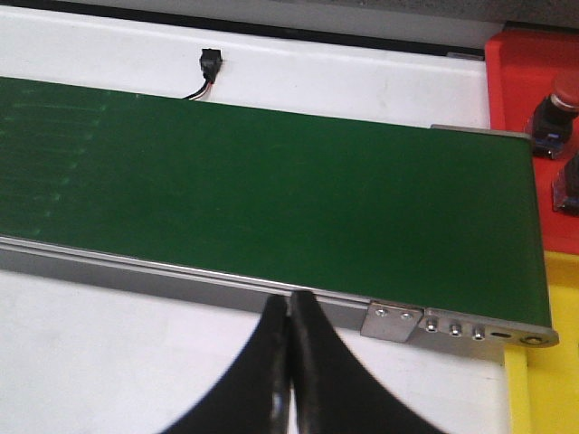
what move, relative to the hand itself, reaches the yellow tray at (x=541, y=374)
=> Right by 17.9 cm; down by 15.3 cm; forward by 15.5 cm
